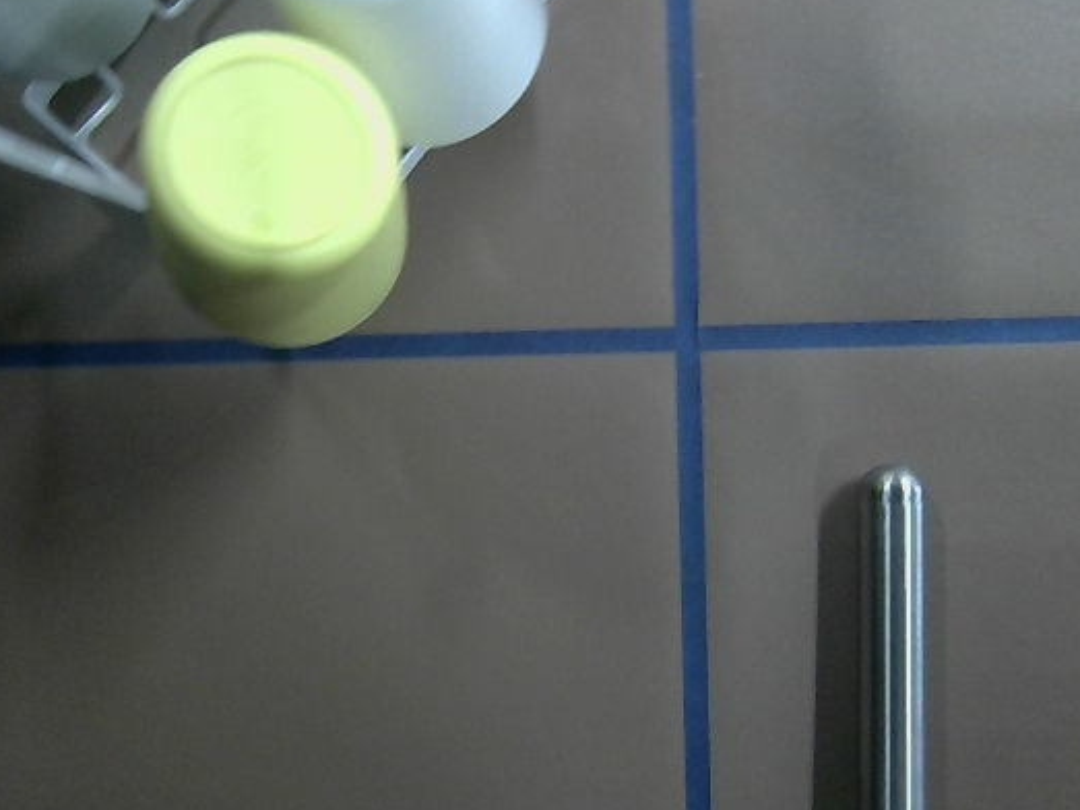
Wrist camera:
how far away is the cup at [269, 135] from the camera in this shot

I'd estimate 21.6 centimetres.

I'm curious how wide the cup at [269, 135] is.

5.5 centimetres or so.

